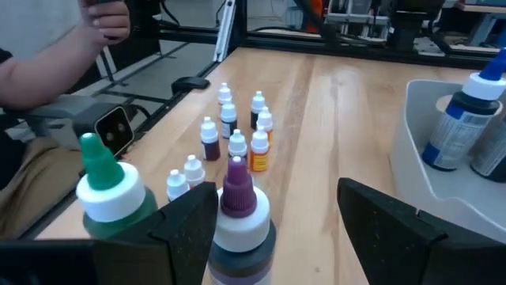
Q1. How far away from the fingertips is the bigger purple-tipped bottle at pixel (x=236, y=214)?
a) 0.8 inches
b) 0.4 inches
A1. a

